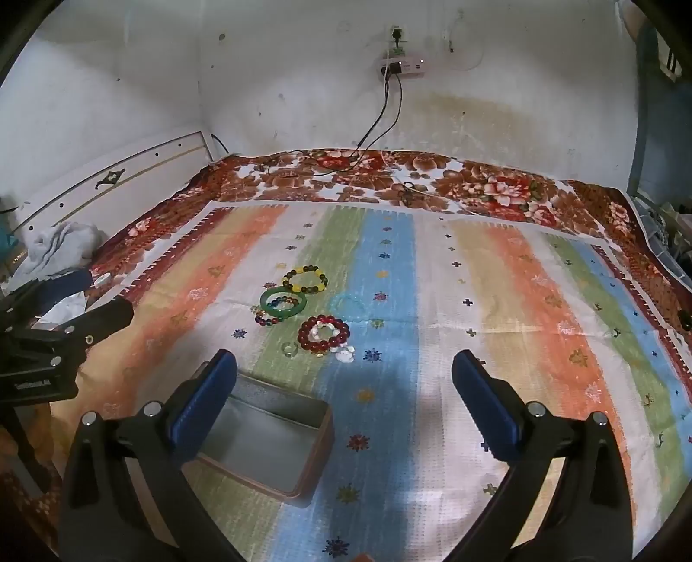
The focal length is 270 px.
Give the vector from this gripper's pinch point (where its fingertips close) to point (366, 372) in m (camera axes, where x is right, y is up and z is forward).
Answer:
(0.024, -0.076, 0.178)

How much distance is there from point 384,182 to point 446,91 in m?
0.473

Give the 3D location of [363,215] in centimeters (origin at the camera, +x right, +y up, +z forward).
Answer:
(4.3, 16.2, 65.9)

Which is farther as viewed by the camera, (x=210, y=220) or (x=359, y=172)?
(x=359, y=172)

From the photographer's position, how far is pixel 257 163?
1.020 metres

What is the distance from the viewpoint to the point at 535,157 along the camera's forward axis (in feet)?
2.614

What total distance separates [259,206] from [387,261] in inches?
17.66

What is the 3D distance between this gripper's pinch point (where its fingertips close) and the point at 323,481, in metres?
0.171

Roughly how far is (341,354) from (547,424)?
0.289 meters

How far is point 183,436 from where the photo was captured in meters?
0.058

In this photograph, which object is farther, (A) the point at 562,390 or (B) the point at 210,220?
(B) the point at 210,220

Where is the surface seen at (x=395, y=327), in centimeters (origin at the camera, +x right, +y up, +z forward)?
(6.9, -6.7, 36.3)

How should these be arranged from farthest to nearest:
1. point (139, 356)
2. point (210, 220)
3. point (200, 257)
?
point (210, 220)
point (200, 257)
point (139, 356)

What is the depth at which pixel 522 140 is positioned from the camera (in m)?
0.780

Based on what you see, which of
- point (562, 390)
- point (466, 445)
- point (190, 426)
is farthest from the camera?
point (562, 390)

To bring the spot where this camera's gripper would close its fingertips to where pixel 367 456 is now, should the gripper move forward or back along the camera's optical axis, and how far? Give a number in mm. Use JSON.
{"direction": "forward", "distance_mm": 90}

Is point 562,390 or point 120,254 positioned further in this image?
point 120,254

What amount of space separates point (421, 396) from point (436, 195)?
68.0cm

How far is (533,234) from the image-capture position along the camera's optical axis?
59.5cm

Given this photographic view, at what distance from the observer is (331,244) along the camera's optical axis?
0.552m

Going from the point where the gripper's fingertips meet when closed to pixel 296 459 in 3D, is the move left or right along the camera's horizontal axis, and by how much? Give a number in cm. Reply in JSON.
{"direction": "left", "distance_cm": 5.0}

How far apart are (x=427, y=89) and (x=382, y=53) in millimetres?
228

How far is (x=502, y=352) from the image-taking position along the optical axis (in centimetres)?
31.3

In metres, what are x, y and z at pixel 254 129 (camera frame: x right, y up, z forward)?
(-0.431, 0.708, 1.050)

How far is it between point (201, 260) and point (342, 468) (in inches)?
19.47

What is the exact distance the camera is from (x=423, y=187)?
0.817m

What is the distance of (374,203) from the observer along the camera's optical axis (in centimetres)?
72.7
